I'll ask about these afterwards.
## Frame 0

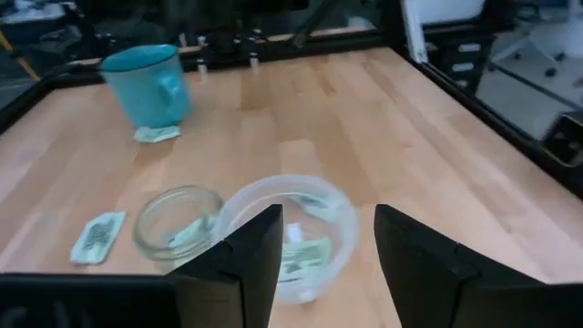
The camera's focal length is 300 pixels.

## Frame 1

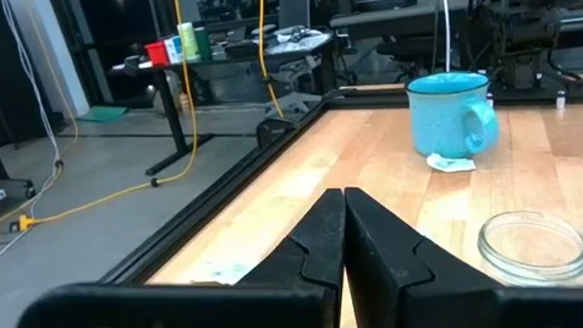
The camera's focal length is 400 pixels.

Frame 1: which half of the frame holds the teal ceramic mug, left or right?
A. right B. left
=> A
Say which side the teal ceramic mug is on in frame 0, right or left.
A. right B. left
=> B
